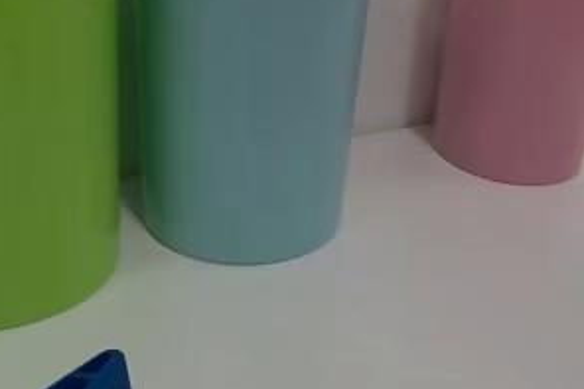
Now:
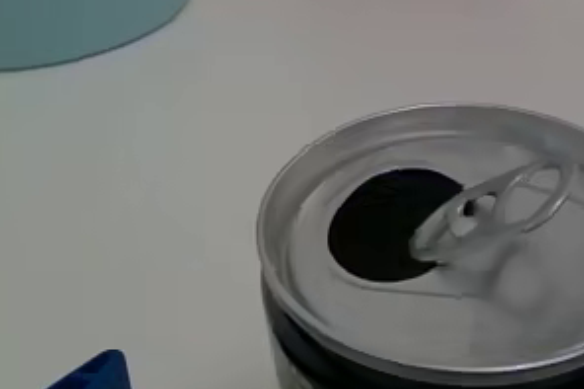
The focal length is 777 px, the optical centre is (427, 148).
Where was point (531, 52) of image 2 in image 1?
[566, 306]
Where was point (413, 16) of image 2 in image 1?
[490, 262]
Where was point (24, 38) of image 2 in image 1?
[248, 246]
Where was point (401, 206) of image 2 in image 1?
out of view
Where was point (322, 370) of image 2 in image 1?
out of view
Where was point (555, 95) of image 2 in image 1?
[578, 344]
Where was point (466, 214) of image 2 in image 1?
out of view
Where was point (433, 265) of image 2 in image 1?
out of view
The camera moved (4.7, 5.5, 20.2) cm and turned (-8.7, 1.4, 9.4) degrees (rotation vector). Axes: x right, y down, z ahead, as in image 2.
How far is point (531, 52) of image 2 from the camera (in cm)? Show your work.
Match in image 1: (566, 306)
Lens distortion: small
With the camera's turn undone = (566, 306) rotated by (8.7, -1.4, -9.4) degrees = (558, 163)
Disparity in y = 163 - 52 = 111 px
Pixels from centre = 163 - 148 = 15 px
Depth = (focal length · move down - pixels from centre · move ahead) / disparity = (777 · 5.5 - 15 · 20.2) / 111 = (4273.5 - 303) / 111 = 3970.5 / 111 = 35.8 cm
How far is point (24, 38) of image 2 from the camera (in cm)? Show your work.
Match in image 1: (248, 246)
Lens distortion: small
With the camera's turn undone = (248, 246) rotated by (8.7, -1.4, -9.4) degrees = (239, 158)
Disparity in x = 239 - 24 = 215 px
Pixels from centre = 239 - 427 = -188 px
Depth = (focal length · move right - pixels from centre · move ahead) / disparity = (777 · 4.7 - (-188) · 20.2) / 215 = (3651.9 - (-3797.6)) / 215 = 7449.5 / 215 = 34.6 cm
